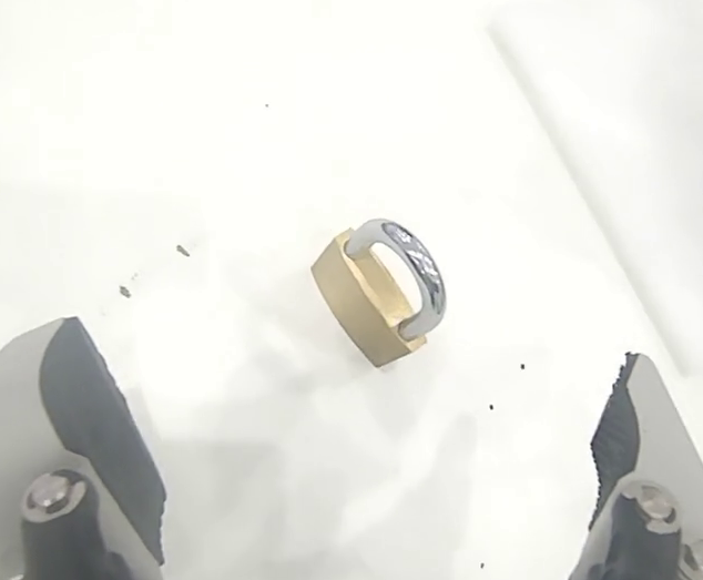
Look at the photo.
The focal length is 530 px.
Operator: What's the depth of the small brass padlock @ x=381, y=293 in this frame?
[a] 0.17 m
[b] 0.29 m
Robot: [a]
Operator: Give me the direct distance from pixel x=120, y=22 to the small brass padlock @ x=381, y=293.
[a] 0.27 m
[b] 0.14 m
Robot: [b]
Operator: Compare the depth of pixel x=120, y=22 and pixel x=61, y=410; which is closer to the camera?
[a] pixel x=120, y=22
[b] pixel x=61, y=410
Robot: [b]
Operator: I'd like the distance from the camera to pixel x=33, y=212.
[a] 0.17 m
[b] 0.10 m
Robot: [a]
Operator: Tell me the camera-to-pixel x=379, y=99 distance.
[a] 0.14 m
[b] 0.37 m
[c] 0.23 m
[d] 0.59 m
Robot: [c]
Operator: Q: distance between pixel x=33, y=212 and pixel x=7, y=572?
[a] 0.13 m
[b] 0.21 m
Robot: [a]
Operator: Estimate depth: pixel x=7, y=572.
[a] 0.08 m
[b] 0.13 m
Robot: [a]
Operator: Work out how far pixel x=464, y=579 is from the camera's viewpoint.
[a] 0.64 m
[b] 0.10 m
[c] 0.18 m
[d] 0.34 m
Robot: [c]
